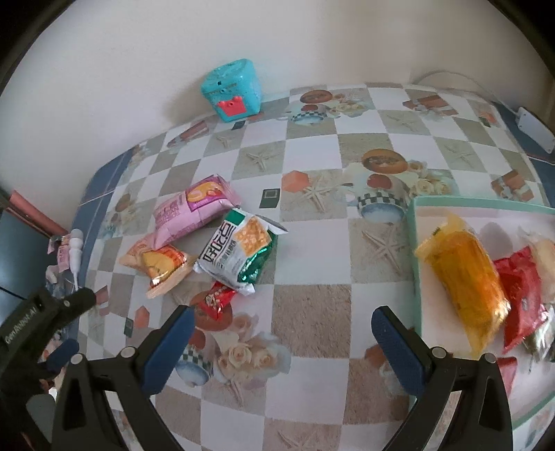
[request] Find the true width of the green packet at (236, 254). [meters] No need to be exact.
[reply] 0.05 meters.
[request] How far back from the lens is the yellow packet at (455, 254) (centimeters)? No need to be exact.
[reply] 11 centimeters.
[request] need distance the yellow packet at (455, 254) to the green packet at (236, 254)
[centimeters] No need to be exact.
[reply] 17 centimeters.
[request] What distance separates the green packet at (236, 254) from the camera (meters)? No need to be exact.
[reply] 0.18 meters.
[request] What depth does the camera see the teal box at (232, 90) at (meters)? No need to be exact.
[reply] 0.25 meters.
